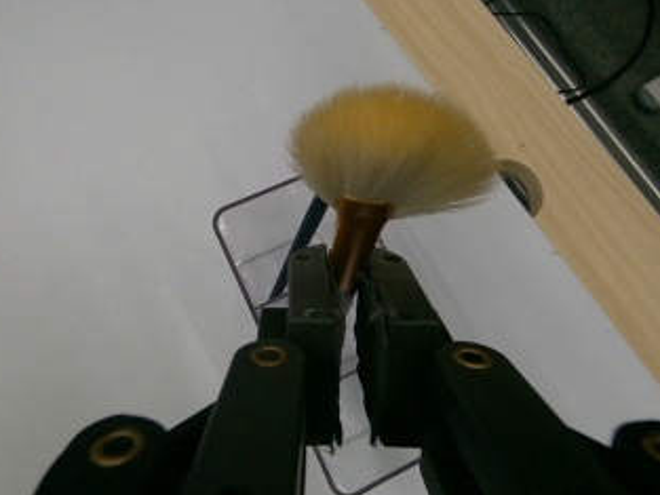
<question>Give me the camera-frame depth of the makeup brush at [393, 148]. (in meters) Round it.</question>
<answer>around 0.09 meters</answer>
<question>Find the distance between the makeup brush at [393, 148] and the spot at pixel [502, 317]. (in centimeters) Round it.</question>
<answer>around 25 centimeters</answer>
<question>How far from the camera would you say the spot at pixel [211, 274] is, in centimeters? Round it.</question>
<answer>around 28 centimeters</answer>
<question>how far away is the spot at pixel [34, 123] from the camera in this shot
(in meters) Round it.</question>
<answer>around 0.29 meters</answer>
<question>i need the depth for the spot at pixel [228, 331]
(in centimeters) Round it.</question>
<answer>around 27 centimeters</answer>
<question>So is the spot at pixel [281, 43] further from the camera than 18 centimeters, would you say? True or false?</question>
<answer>true</answer>
